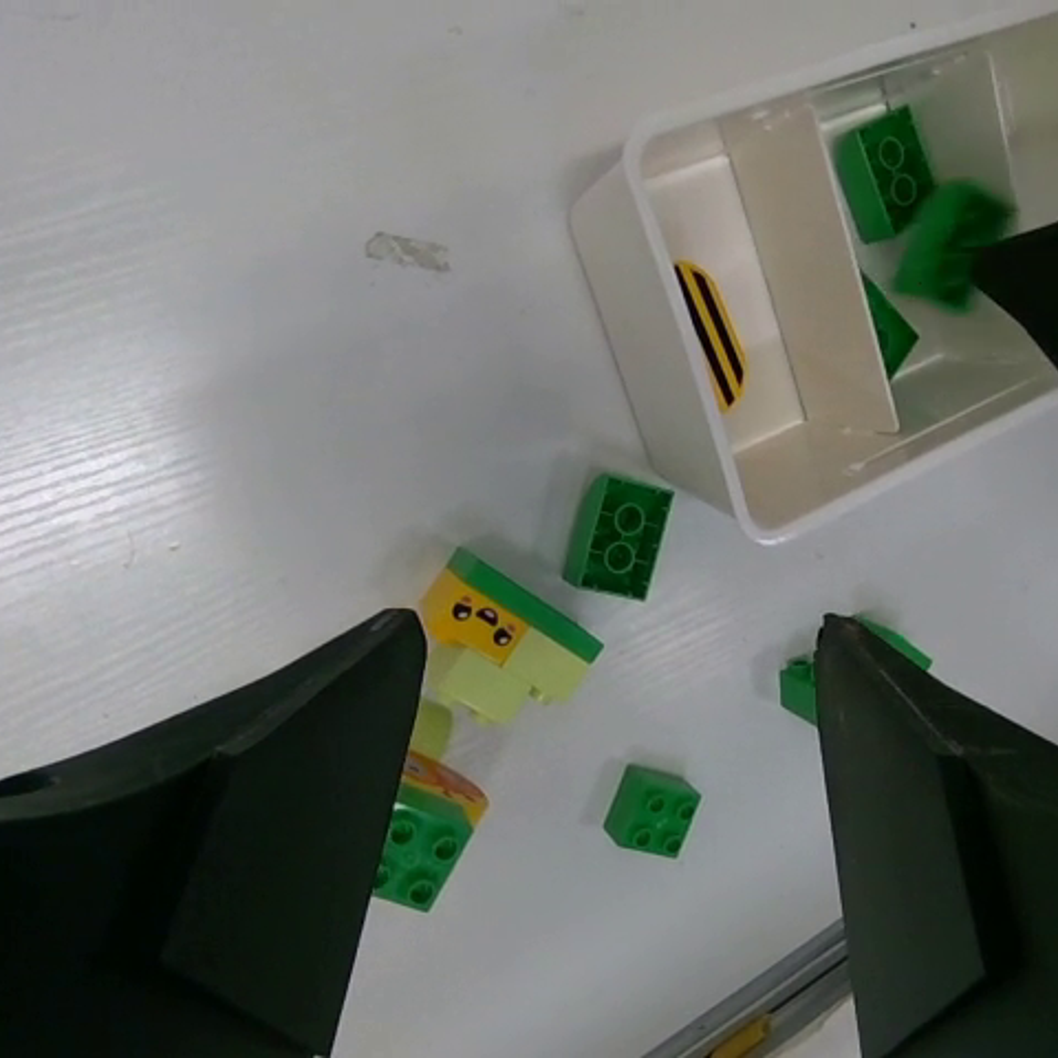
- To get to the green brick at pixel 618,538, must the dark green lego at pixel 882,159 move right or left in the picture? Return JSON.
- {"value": "left"}
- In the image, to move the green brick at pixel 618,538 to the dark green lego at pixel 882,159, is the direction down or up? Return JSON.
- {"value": "up"}
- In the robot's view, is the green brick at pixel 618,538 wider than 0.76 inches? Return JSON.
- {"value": true}
